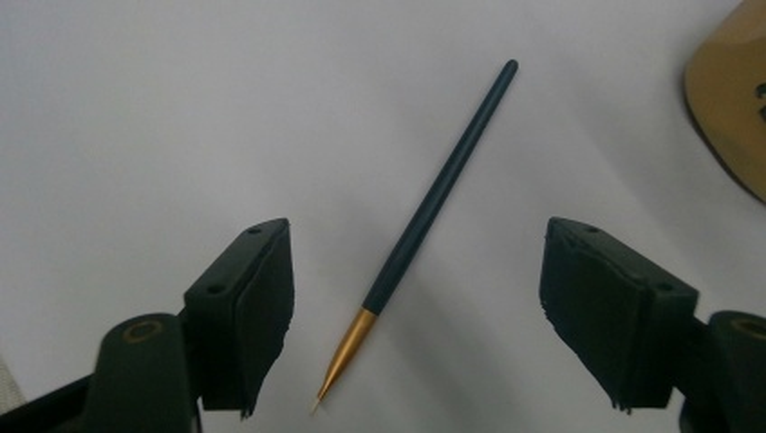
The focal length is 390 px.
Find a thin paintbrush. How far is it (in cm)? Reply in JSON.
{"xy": [394, 267], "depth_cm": 14.5}
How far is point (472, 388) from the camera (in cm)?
14.3
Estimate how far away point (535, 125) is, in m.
0.151
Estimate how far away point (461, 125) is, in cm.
15.2
